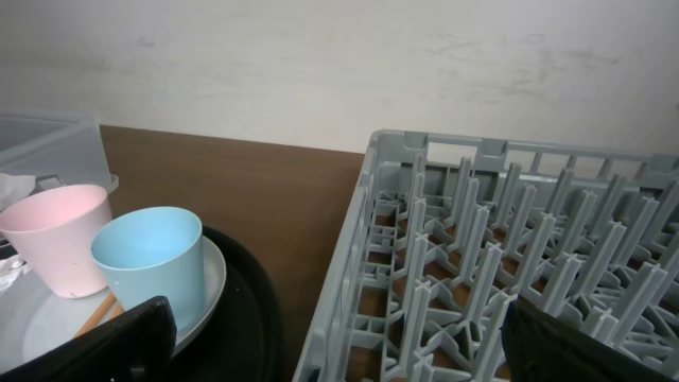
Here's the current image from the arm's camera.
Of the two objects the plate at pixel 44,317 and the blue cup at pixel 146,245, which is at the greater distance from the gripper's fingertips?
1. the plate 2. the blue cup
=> 1. the plate
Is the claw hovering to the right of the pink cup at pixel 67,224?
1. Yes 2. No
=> 1. Yes
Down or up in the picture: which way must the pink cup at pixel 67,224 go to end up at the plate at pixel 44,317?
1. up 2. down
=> 2. down
